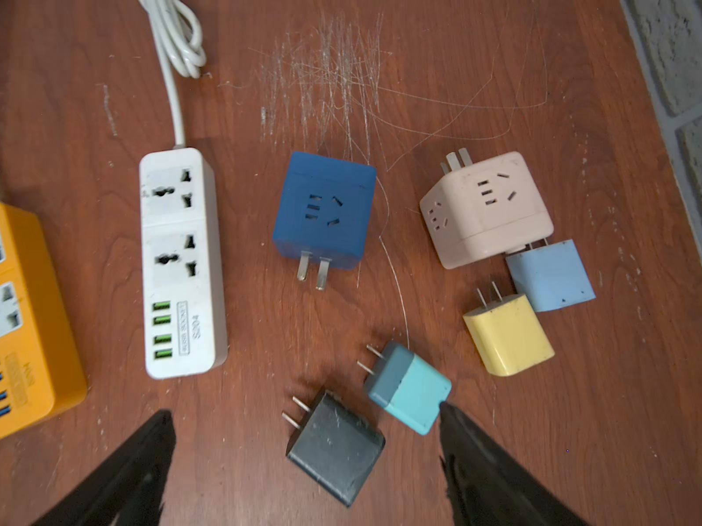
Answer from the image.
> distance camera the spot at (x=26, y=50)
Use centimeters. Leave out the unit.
23.7
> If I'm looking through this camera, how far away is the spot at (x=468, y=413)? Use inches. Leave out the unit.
9.3
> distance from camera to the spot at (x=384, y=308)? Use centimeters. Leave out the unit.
24.0
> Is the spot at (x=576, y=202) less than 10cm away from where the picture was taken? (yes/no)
no
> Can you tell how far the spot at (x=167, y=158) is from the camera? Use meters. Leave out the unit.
0.208
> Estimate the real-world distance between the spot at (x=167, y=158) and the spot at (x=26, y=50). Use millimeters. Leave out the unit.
202
